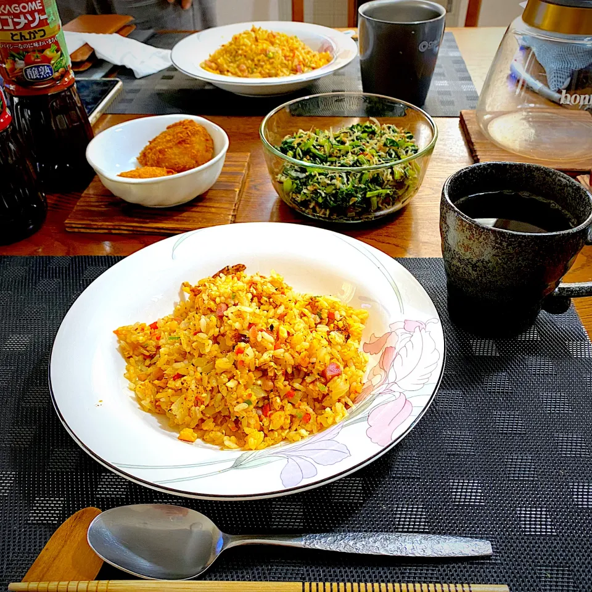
[INFO] Euclidean the black woven placemat located at column 225, row 102–the metal spoon located at column 205, row 541: 519mm
[INFO] camera proximity the wooden tray located at column 160, row 219 vs the metal spoon located at column 205, row 541: The metal spoon
[INFO] the white plate of fried rice located at column 246, row 361 depth (from camera): 458mm
